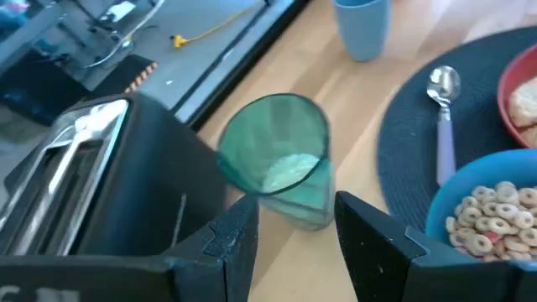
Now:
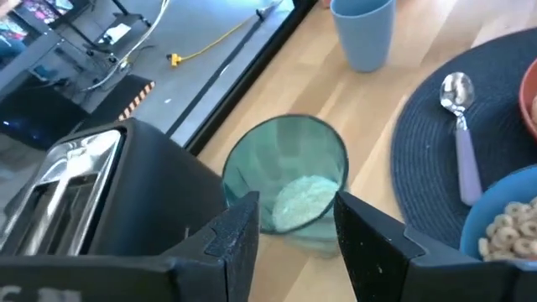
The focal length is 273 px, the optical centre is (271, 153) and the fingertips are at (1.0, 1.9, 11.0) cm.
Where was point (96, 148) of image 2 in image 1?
[104, 116]
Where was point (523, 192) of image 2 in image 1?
[488, 177]
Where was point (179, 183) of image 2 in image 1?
[179, 154]
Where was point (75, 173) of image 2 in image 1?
[84, 138]
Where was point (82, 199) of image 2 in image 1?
[89, 163]
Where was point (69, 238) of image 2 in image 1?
[77, 197]
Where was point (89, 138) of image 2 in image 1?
[98, 107]
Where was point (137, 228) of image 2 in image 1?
[139, 191]
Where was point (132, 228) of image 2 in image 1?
[134, 191]
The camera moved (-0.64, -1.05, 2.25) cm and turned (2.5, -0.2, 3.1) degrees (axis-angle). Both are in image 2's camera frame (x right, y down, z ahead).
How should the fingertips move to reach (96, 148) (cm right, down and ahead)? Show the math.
In image 1: (104, 116)
Lens distortion: small
Without the rotation = (104, 116) rotated by (-2.5, 0.2, -3.1) degrees = (105, 137)
Parallax in y = 137 − 148 = -11 px
Pixels from centre = 137 − 153 = -16 px
Depth = (focal length × move down − pixels from centre × move ahead) / parallax = (273 × (-1.05) − (-16) × 2.25) / (-11) = (-286.65 − (-36)) / (-11) = -250.65 / (-11) = 22.8 cm
Right of the camera ≈ -14.8 cm
Down from the camera ≈ -0.5 cm
Offset = (right, down, depth) − fingertips = (-14.8, -0.5, 22.8) − (1.0, 1.9, 11.0) = (-15.8, -2.4, 11.8) cm
Would closing now pinch that exact spot? no
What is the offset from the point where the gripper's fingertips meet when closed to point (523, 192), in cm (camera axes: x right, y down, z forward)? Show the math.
In image 1: (488, 177)
Lens distortion: small
Without the rotation = (488, 177) rotated by (-2.5, 0.2, -3.1) degrees = (492, 177)
Parallax in x = 492 − 523 = -31 px
Pixels from centre = 492 − 271 = 221 px
Depth = (focal length × move right − pixels from centre × move ahead) / parallax = (273 × (-0.64) − 221 × 2.25) / (-31) = (-174.72 − 497.25) / (-31) = -671.97 / (-31) = 21.7 cm
Right of the camera ≈ 20.4 cm
Down from the camera ≈ 3.1 cm
Offset = (right, down, depth) − fingertips = (20.4, 3.1, 21.7) − (1.0, 1.9, 11.0) = (19.4, 1.2, 10.7) cm
Would closing now pinch that exact spot? no
